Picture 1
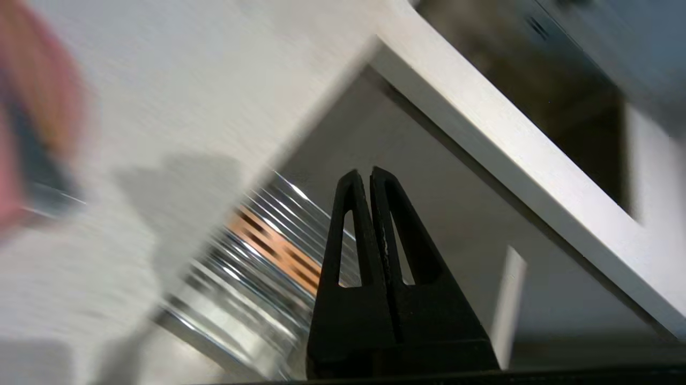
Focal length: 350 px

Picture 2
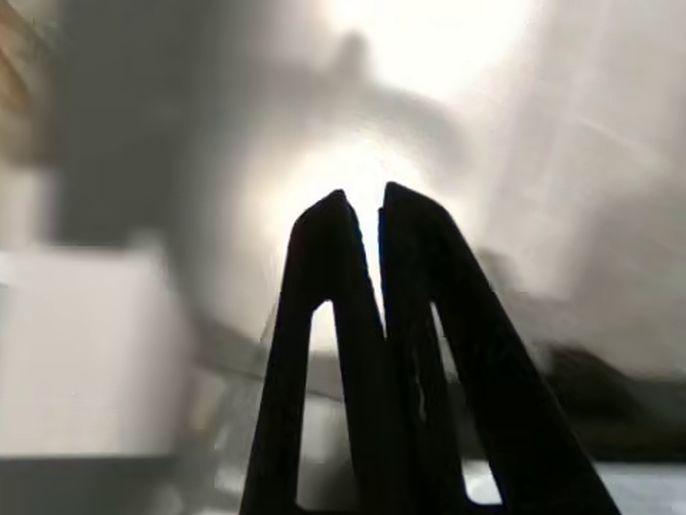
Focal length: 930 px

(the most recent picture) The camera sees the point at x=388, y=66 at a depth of 0.824 m.
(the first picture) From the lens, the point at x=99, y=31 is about 0.260 m away.
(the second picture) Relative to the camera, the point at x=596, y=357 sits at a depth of 0.892 m.
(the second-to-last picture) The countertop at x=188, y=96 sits 0.266 m from the camera.
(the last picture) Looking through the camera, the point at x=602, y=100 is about 0.824 m away.
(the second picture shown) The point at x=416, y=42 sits 0.817 m from the camera.
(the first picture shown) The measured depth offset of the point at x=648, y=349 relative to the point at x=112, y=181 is 0.350 m.
